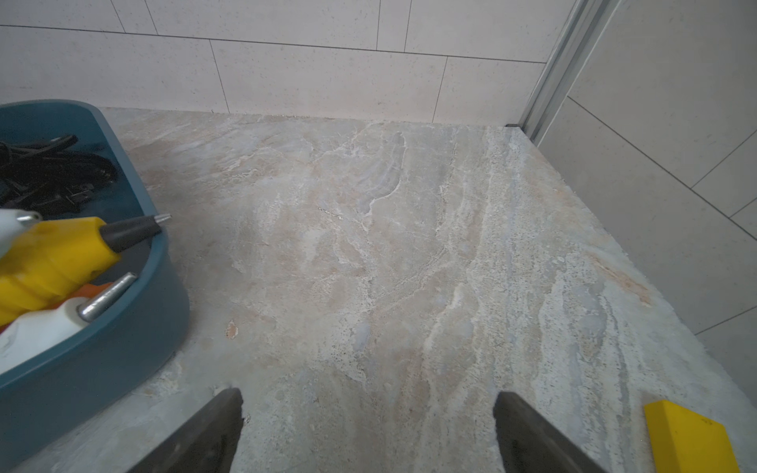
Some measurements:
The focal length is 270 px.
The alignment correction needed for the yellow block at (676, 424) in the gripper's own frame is 17 centimeters right and 6 centimeters down.
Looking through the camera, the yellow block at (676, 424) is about 15 centimeters away.
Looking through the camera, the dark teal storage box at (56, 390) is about 11 centimeters away.
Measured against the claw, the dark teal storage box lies left.
